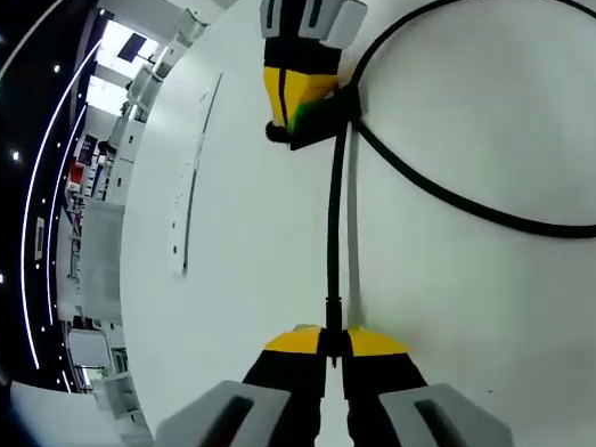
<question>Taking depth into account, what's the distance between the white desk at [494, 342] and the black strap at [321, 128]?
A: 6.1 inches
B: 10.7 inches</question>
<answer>A</answer>
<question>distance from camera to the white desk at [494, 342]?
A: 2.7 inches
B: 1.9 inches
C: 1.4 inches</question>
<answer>A</answer>
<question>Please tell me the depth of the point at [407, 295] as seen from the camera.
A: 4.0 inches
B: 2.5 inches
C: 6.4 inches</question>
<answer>A</answer>
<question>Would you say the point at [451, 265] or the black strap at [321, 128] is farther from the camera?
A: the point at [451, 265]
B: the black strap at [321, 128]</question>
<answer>B</answer>
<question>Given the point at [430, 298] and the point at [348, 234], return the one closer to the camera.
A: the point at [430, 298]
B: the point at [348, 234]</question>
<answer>A</answer>
